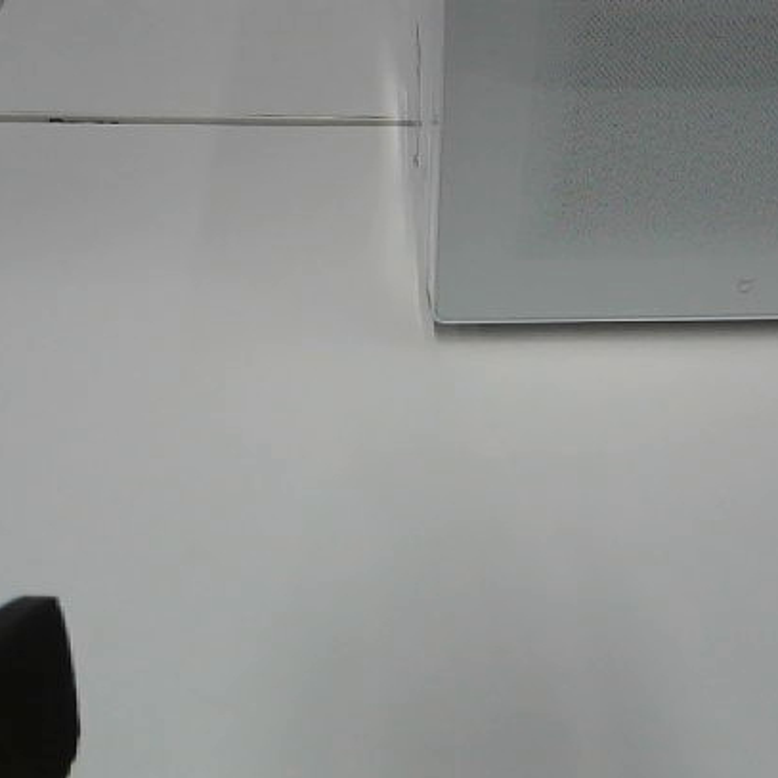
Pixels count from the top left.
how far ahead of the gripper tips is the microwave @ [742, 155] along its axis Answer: 0.349 metres from the fingertips.
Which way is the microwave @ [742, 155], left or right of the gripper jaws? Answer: Should be right.
